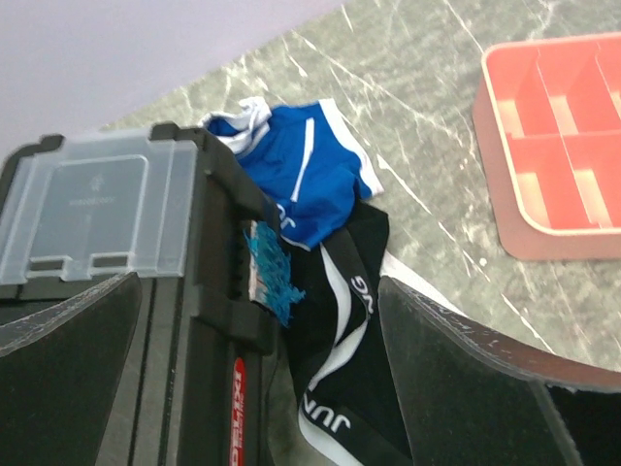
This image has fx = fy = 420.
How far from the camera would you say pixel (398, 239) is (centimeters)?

about 47.6 centimeters

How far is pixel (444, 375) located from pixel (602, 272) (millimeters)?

about 438 millimeters

